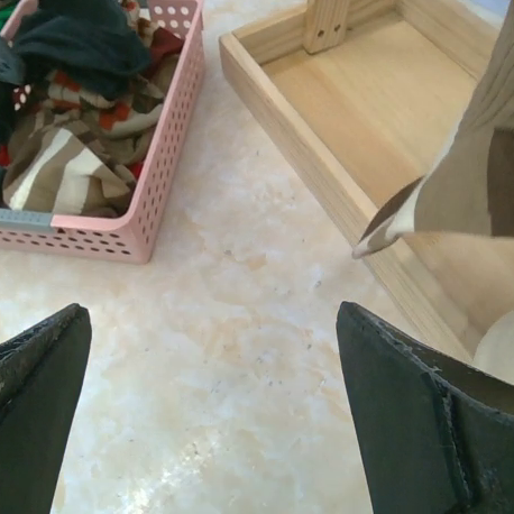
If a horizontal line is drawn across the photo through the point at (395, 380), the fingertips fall above it.
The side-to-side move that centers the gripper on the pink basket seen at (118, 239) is 84 millimeters to the left.
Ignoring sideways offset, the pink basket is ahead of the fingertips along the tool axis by 182 millimeters.
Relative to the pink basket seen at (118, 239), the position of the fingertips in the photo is lower.
